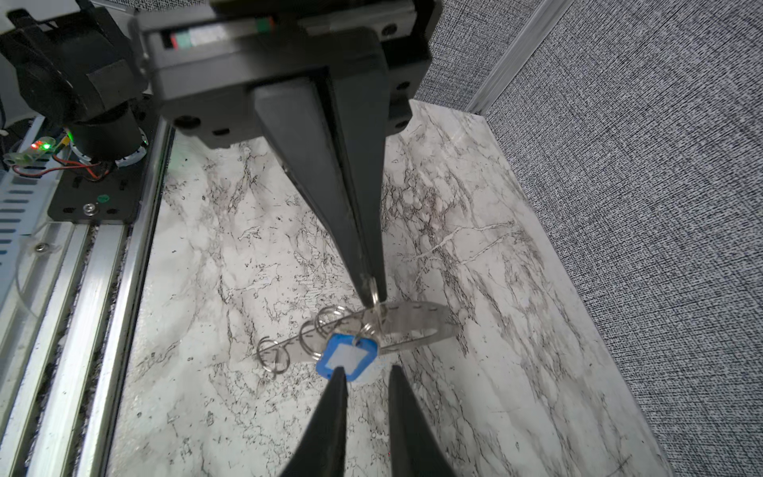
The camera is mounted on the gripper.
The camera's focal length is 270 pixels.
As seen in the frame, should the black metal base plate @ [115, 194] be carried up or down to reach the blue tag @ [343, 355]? down
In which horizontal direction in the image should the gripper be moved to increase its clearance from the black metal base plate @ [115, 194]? right
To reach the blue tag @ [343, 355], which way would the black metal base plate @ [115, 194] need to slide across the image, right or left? right
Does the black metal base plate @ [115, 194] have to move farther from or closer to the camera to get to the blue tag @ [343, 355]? closer
